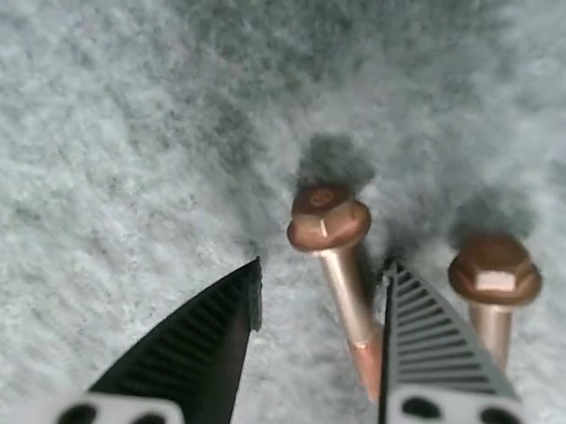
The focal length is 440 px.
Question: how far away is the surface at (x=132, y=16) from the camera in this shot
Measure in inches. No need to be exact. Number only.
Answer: 4

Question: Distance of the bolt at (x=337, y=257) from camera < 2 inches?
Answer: No

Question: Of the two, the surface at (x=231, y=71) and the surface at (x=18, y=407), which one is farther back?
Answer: surface at (x=18, y=407)

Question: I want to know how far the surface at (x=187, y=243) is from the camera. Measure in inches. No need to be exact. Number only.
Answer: 5

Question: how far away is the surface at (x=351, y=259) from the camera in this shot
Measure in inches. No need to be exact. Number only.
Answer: 4

